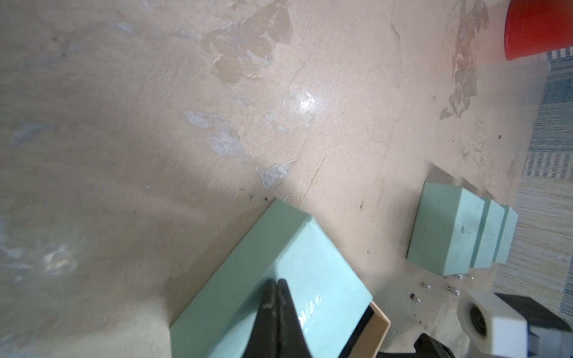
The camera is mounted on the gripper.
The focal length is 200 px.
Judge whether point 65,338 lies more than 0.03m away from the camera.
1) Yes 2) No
1
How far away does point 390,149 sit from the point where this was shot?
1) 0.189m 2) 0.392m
1
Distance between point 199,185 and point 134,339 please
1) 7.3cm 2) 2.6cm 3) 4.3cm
1
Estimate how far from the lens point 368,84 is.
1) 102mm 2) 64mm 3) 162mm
3
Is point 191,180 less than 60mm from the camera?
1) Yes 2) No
2
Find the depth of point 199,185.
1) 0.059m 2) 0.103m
2
